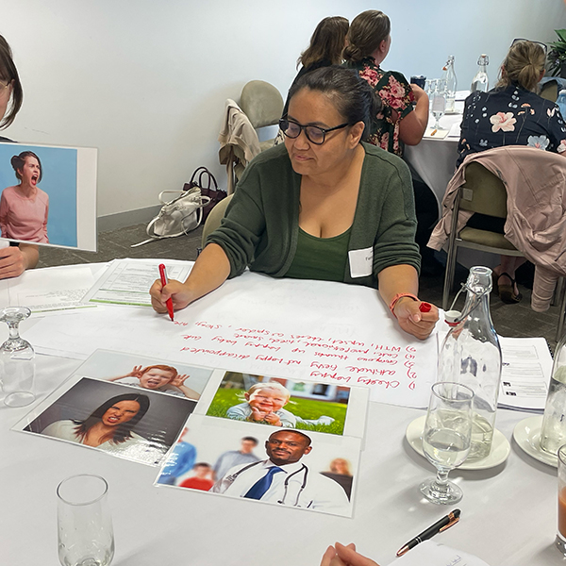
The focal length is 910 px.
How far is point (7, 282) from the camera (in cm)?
191.4
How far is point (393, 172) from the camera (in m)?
1.948
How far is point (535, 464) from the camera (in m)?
1.313
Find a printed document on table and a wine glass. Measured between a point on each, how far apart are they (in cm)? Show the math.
Printed document on table: at (133, 281), depth ≈ 192.7 cm
Wine glass: at (446, 439), depth ≈ 124.3 cm
Gap in the image plane ≈ 51.8 cm
Depth gap = 192.7 − 124.3 = 68.4 cm
Total distance = √(gap in the image plane² + depth gap²) = √(51.8² + 68.4²) = 85.8 cm
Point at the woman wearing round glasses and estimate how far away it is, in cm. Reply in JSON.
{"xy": [320, 206], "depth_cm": 198.1}
